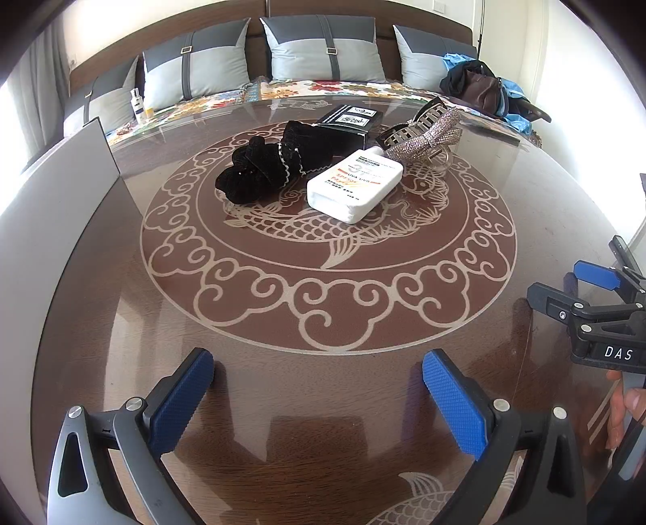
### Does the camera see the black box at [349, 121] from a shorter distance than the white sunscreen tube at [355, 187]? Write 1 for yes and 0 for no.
0

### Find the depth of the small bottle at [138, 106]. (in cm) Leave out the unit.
62.6

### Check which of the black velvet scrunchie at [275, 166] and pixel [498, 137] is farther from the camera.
pixel [498, 137]

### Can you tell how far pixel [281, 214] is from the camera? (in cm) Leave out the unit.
17.8

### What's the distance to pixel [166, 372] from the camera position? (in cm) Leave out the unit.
10.8

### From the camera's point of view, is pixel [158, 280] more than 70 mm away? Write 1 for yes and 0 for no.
1

